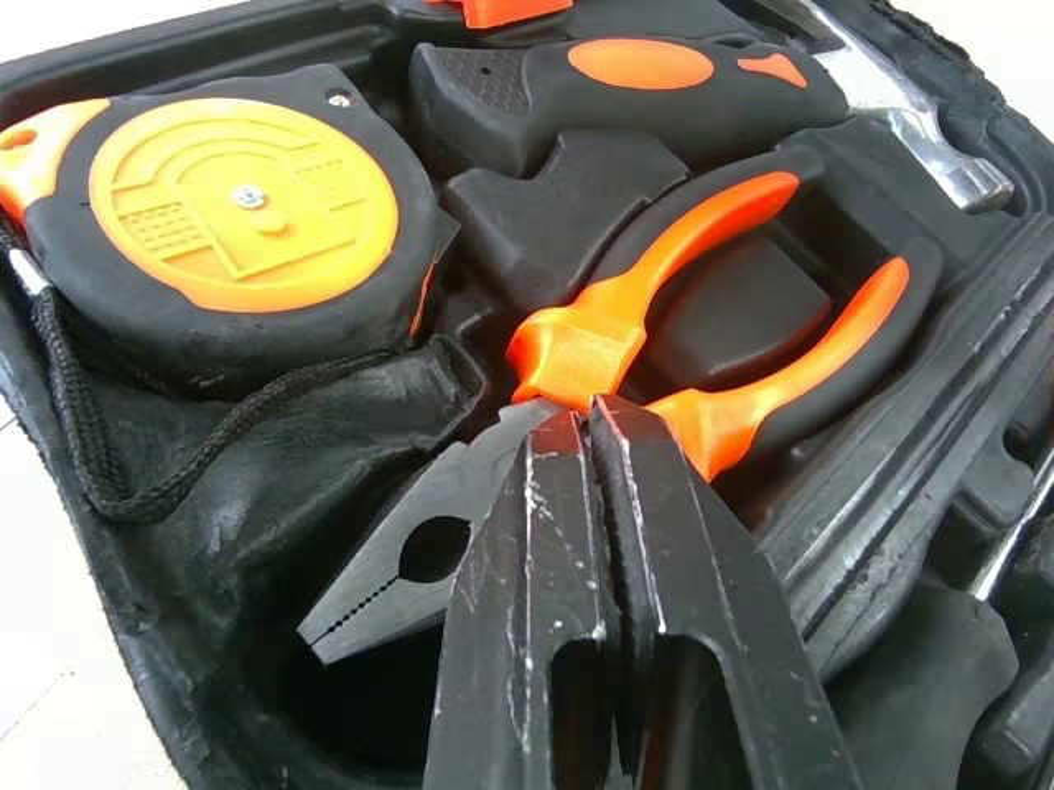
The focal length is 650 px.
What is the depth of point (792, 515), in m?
0.104
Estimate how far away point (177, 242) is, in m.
0.096
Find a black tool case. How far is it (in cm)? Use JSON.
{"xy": [891, 501], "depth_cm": 11.3}
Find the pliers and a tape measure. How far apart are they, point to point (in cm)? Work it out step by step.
Pliers: at (572, 353), depth ≈ 11.0 cm
Tape measure: at (242, 229), depth ≈ 10.1 cm
Offset in the image plane ≈ 5.5 cm
Depth offset = 11.0 - 10.1 = 0.9 cm
Straight-line distance = √(offset in the image plane² + depth offset²) = √(5.5² + 0.9²) = 5.6 cm
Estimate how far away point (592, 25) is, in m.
0.164
